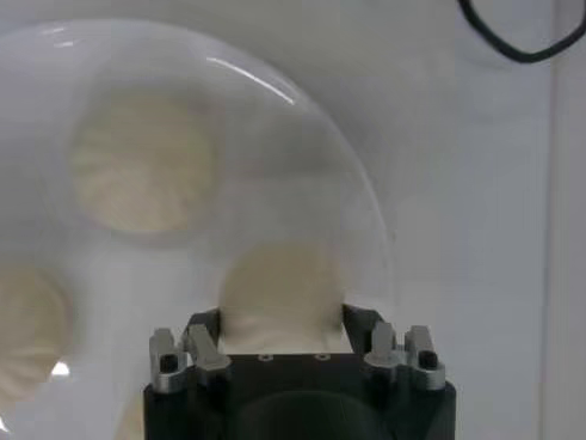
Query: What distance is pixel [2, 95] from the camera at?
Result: 195 mm
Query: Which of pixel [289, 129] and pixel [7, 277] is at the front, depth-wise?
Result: pixel [7, 277]
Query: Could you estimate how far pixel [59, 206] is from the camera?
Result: 214 mm
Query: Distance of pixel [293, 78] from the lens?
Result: 264 mm
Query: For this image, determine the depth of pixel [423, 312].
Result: 295 mm
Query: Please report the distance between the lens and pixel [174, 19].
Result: 241 mm
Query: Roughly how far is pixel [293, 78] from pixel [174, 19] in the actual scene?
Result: 82 mm
